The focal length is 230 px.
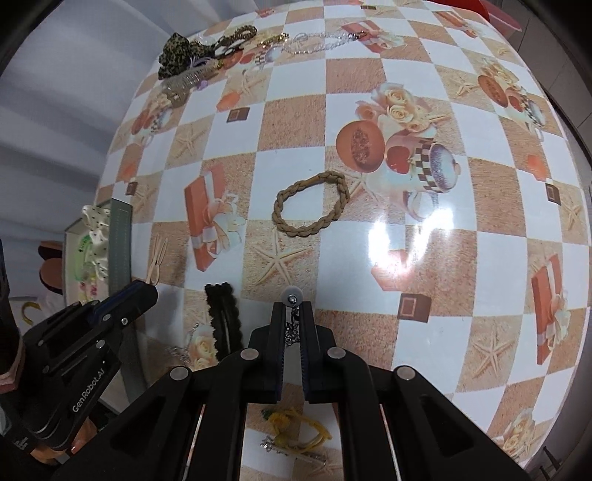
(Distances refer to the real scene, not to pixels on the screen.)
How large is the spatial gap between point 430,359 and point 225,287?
0.573ft

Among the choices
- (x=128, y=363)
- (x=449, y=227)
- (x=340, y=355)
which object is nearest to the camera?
(x=340, y=355)

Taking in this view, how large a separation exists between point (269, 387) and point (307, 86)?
251 mm

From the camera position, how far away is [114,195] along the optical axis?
0.862 feet

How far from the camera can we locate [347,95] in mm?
176

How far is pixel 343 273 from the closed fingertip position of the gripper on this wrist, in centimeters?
5.5

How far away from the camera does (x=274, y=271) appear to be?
0.178m

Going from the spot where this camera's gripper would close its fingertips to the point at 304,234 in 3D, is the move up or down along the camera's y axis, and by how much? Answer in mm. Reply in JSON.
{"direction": "up", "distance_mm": 50}

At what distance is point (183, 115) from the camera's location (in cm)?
23.9

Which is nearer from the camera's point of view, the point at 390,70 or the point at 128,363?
the point at 390,70

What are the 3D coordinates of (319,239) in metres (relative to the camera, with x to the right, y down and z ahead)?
(0.022, -0.009, 0.171)

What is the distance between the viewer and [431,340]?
13.7 cm

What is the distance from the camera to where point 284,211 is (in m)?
0.181

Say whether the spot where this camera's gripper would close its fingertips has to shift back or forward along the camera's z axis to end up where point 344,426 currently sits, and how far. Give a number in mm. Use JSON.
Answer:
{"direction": "back", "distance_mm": 84}

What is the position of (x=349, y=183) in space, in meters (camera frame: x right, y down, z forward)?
(0.046, -0.054, 0.168)

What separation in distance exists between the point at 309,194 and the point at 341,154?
0.145 ft

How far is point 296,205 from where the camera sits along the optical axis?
7.04 inches

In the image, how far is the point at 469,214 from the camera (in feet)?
0.447

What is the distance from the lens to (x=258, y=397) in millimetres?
61

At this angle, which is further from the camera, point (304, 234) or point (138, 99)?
point (138, 99)

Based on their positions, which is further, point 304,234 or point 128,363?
point 128,363

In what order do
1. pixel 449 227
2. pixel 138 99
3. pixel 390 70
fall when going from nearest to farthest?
1. pixel 449 227
2. pixel 390 70
3. pixel 138 99

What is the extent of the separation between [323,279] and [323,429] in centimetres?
13.3

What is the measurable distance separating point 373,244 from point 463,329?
10.1 centimetres

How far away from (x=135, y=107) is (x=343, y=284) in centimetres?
46.2

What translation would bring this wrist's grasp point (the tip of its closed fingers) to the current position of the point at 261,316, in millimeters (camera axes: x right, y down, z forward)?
(-25, 15, 49)

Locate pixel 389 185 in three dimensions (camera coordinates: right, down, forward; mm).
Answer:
(77, -51, 159)
